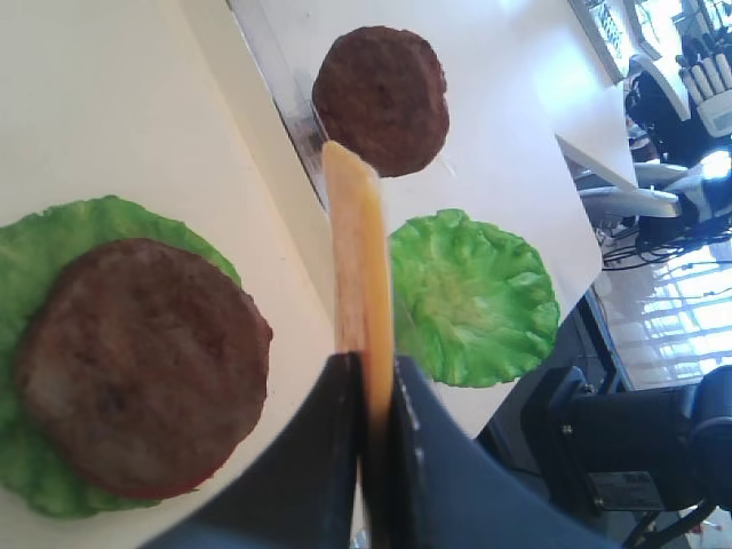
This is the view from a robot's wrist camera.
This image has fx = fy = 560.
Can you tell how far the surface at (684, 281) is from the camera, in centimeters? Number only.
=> 299.8
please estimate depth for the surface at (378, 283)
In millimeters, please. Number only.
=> 94
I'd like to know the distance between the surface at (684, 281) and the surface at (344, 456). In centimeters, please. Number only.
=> 337.1
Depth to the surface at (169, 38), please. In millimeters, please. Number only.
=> 296
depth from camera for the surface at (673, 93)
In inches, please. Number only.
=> 61.6
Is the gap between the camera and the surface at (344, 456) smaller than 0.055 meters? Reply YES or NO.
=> NO.
